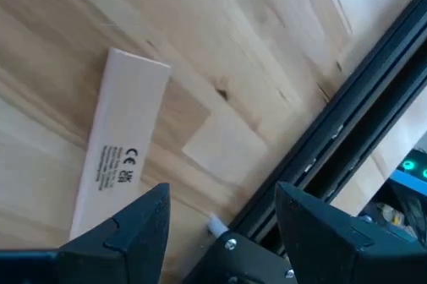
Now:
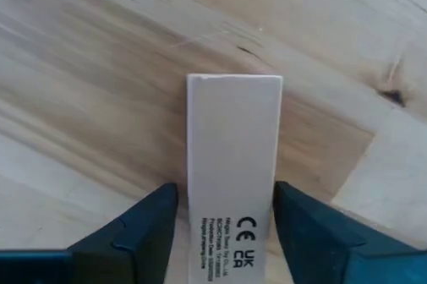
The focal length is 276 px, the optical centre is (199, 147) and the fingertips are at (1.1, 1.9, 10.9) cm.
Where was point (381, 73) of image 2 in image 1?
[219, 79]
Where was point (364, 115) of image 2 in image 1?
[207, 100]
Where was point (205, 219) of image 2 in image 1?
[105, 146]
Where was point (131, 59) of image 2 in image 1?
[72, 25]
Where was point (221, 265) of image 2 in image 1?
[110, 180]
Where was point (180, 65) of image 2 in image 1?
[106, 39]
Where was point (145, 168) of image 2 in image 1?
[61, 105]
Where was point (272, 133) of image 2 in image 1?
[157, 100]
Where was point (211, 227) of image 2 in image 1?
[109, 152]
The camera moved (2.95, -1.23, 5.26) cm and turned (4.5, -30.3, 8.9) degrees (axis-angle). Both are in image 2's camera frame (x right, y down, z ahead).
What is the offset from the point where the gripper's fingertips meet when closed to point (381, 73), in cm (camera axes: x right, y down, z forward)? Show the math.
Same point in image 1: (219, 79)
Lens distortion: small
Corrected for the turn = (219, 79) rotated by (-4.5, 30.3, -8.9) degrees = (373, 76)
Shift in x = 373 - 381 = -8 px, too small to triangulate
Depth by eye ~ 10.0 cm
Right of the camera = (x - centre x) * depth / focal length = (381 - 199) * 10.0 / 276 = 6.6 cm
Down from the camera = (y - centre y) * depth / focal length = (73 - 147) * 10.0 / 276 = -2.7 cm
From the fingertips = (right, down, depth) - fingertips = (6.6, -2.7, 10.0) - (1.1, 1.9, 10.9) = (5.5, -4.6, -0.9) cm
Would closing now pinch that exact spot? no
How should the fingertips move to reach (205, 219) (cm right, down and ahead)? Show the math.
Same point in image 1: (105, 146)
Lens distortion: small
Corrected for the turn = (105, 146) rotated by (-4.5, 30.3, -8.9) degrees = (257, 171)
Shift in x = 257 - 205 = 52 px
Pixels from centre = 257 - 199 = 58 px
Depth = (focal length * move right - pixels from centre * move ahead) / shift = (276 * 2.95 - 58 * 5.26) / 52 = (814.2 - 305.08) / 52 = 509.12 / 52 = 9.8 cm
Right of the camera = (x - centre x) * depth / focal length = (205 - 199) * 9.8 / 276 = 0.2 cm
Down from the camera = (y - centre y) * depth / focal length = (219 - 147) * 9.8 / 276 = 2.6 cm
From the fingertips = (right, down, depth) - fingertips = (0.2, 2.6, 9.8) - (1.1, 1.9, 10.9) = (-0.9, 0.7, -1.1) cm
Would closing now pinch that exact spot? yes
